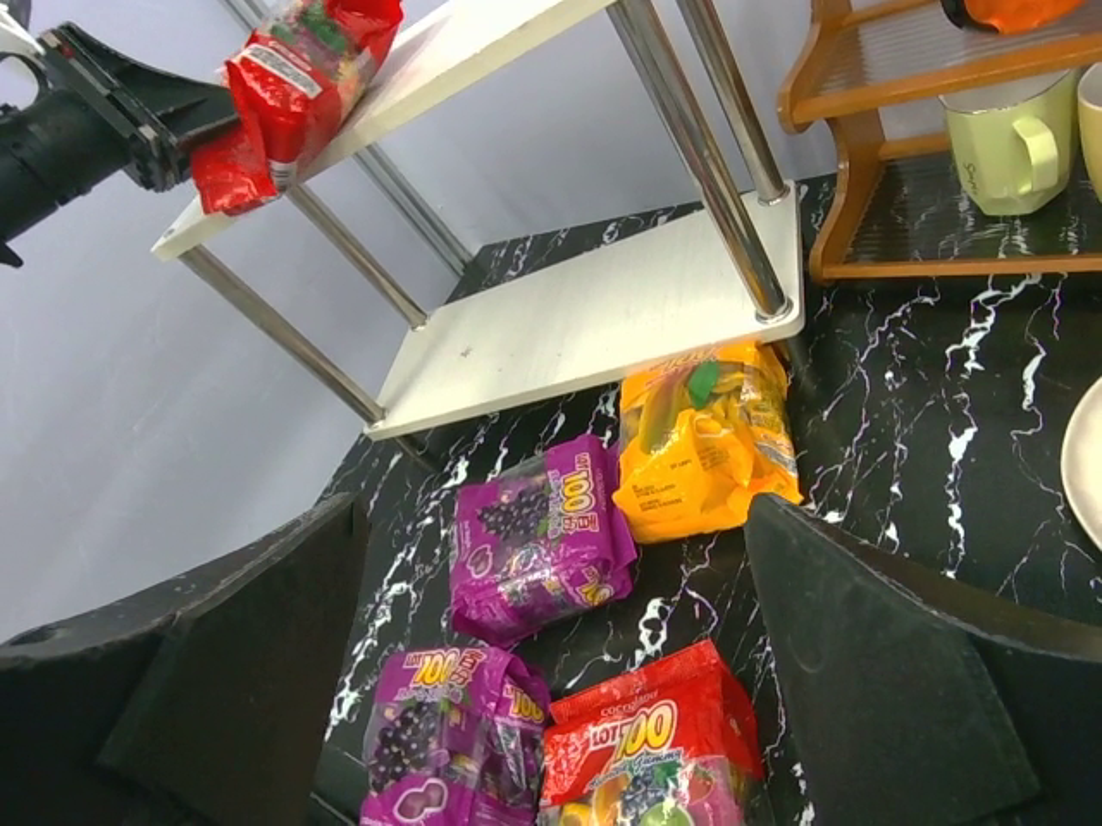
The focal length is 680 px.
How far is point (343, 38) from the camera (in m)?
0.46
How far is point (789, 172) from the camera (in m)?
0.74
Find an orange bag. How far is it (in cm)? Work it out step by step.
Location: (706, 443)
Endpoints: (690, 354), (710, 530)
Size in pixels = sqrt((710 - 690)**2 + (530 - 354)**2) = 177 px
True size ~ 14.0 cm
Depth = focal length * true size / size in pixels = 680 * 14.0 / 177 = 53.8 cm
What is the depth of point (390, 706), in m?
0.51
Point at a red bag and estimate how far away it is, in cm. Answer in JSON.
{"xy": [315, 52], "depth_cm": 45.1}
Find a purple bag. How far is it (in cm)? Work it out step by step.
Location: (544, 549)
Endpoints: (452, 579), (617, 509)
Size in pixels = sqrt((617 - 452)**2 + (579 - 509)**2) = 179 px
True size ~ 14.6 cm
Depth = focal length * true size / size in pixels = 680 * 14.6 / 179 = 55.5 cm
